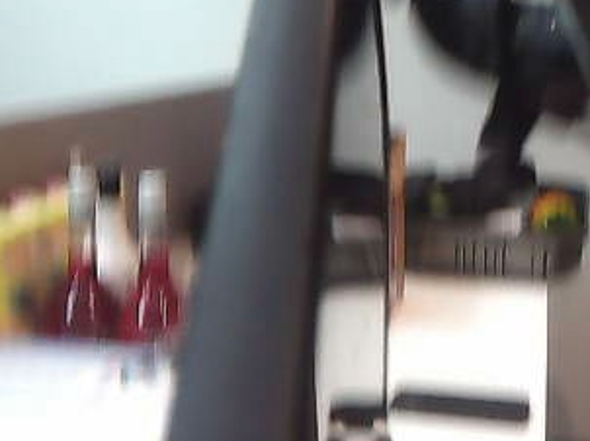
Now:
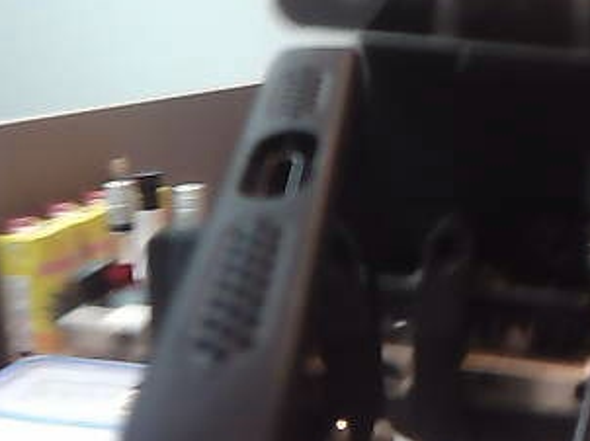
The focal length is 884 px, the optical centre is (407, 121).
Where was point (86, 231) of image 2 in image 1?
[46, 216]
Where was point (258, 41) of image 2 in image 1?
[210, 29]
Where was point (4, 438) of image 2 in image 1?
out of view
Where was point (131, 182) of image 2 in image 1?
[92, 168]
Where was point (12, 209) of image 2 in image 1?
out of view
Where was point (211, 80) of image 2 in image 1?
[162, 67]
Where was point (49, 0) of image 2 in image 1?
out of view
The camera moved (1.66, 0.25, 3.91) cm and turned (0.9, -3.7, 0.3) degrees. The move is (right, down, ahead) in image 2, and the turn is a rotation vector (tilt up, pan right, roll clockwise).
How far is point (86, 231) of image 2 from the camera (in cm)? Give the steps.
Match in image 1: (46, 216)
Lens distortion: small
Without the rotation = (46, 216) rotated by (-0.9, 3.7, -0.3) degrees = (111, 229)
Shift in x = 111 − 86 = 25 px
Pixels from centre = 111 − 407 = -296 px
Depth = (focal length × move right − pixels from centre × move ahead) / shift = (884 × 1.66 − (-296) × 3.91) / 25 = (1467.44 − (-1157.36)) / 25 = 2624.8 / 25 = 105.0 cm
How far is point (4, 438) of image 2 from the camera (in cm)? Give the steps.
Match in image 1: out of view, so can't triangulate
Estimated depth ≈ 79.1 cm
